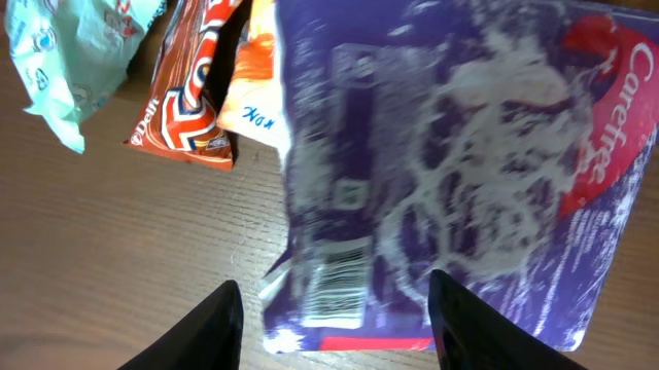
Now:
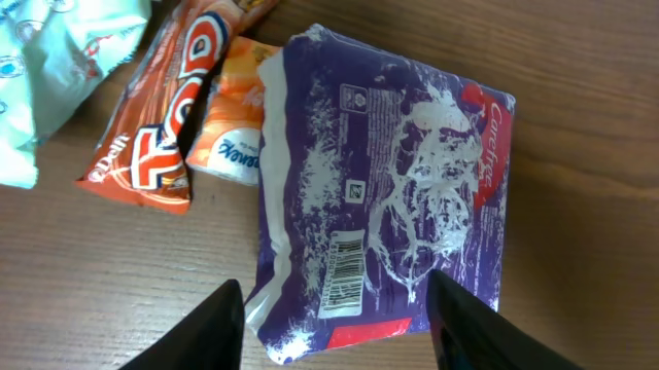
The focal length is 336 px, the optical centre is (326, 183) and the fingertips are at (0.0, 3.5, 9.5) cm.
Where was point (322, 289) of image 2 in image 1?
[304, 299]
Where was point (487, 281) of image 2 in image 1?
[567, 308]
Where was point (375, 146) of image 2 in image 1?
[383, 134]
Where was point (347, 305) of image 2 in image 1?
[341, 317]
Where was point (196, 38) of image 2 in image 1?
out of view
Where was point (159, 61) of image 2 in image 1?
[188, 9]
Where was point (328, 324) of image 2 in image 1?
[317, 332]
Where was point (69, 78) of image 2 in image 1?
[105, 41]
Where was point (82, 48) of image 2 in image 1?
[114, 6]
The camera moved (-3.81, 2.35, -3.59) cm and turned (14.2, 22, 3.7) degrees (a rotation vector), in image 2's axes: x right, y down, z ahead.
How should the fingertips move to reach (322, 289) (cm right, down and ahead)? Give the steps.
In image 1: (304, 299)
Lens distortion: small
Without the rotation = (304, 299) rotated by (-14.2, -22, -3.7) degrees = (163, 431)
Shift in x = 163 - 322 = -159 px
Pixels from centre = 163 - 326 = -163 px
Depth = (focal length * move right - pixels from centre * move ahead) / shift = (336 * (-3.81) - (-163) * (-3.59)) / (-159) = (-1280.16 - 585.17) / (-159) = -1865.33 / (-159) = 11.7 cm
Right of the camera = (x - centre x) * depth / focal length = (322 - 326) * 11.7 / 336 = -0.1 cm
Down from the camera = (y - centre y) * depth / focal length = (289 - 183) * 11.7 / 336 = 3.7 cm
From the fingertips = (right, down, depth) - fingertips = (-0.1, 3.7, 11.7) - (0.0, 3.5, 9.5) = (-0.1, 0.2, 2.2) cm
Between the fingers? no
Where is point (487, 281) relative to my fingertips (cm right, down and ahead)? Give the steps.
In image 1: (567, 308)
Lens distortion: small
Without the rotation = (567, 308) rotated by (-14.2, -22, -3.7) degrees = (432, 369)
Shift in y = 369 - 281 = 88 px
Pixels from centre = 369 - 183 = 186 px
Depth = (focal length * move down - pixels from centre * move ahead) / shift = (336 * 2.35 - 186 * (-3.59)) / 88 = (789.6 - (-667.74)) / 88 = 1457.34 / 88 = 16.6 cm
Right of the camera = (x - centre x) * depth / focal length = (487 - 326) * 16.6 / 336 = 8.0 cm
Down from the camera = (y - centre y) * depth / focal length = (281 - 183) * 16.6 / 336 = 4.8 cm
From the fingertips = (right, down, depth) - fingertips = (8.0, 4.8, 16.6) - (0.0, 3.5, 9.5) = (8.0, 1.3, 7.1) cm
Between the fingers? no
